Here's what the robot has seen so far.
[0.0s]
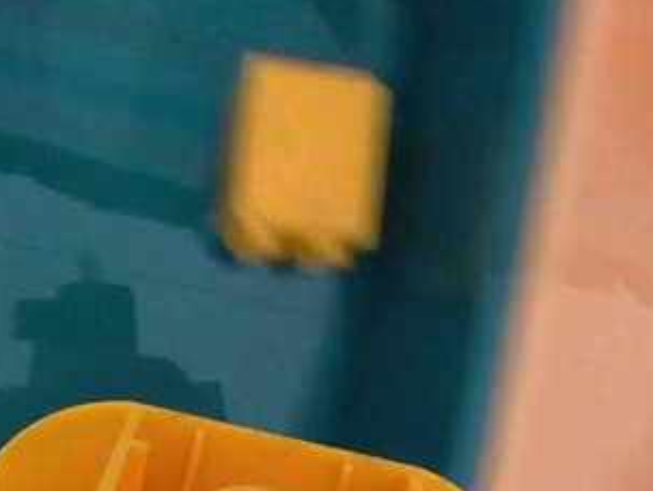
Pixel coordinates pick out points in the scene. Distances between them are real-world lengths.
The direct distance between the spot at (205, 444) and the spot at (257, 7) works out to 6.2 inches.
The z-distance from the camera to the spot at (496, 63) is 7.5 inches.
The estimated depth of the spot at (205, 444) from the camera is 3.7 inches.
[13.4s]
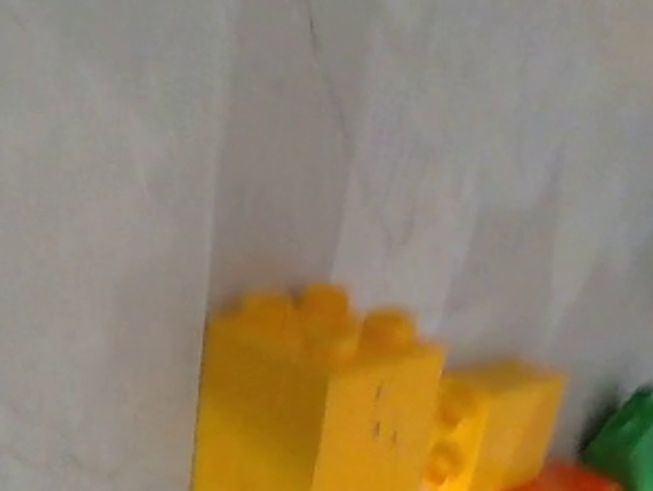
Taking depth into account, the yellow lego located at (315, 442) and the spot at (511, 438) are 4.0 inches apart.
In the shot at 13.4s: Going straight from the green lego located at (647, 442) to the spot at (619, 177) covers 3.5 inches.
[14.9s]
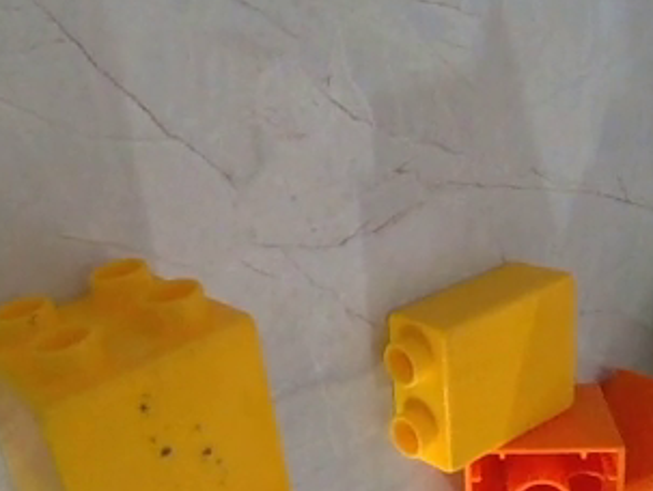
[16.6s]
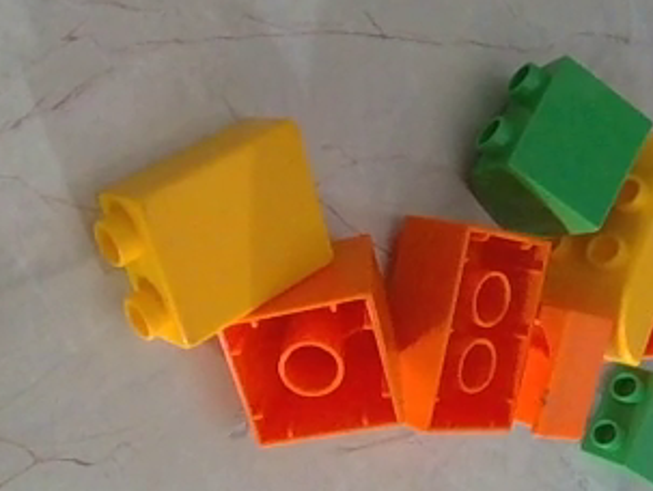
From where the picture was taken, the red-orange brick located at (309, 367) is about 6.8 inches away.
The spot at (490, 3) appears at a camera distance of 8.7 inches.
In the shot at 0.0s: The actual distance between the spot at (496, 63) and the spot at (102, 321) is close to 4.4 inches.
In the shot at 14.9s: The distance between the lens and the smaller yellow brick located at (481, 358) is 6.6 inches.
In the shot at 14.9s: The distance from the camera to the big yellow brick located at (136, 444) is 4.1 inches.
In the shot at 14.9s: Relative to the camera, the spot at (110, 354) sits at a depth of 4.2 inches.
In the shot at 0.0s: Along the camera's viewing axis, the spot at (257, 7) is 8.9 inches out.
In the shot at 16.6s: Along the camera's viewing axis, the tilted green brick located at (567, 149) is 8.2 inches out.
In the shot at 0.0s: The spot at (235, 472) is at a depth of 3.7 inches.
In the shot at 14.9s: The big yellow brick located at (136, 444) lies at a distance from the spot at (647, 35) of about 6.4 inches.
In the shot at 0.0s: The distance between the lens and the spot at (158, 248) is 8.4 inches.
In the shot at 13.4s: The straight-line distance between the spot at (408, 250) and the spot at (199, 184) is 2.6 inches.
